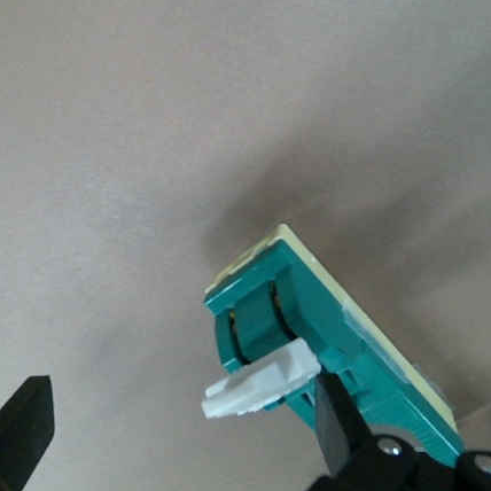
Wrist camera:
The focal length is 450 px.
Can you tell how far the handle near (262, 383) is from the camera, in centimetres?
14.6

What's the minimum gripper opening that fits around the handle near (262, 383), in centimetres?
1.4

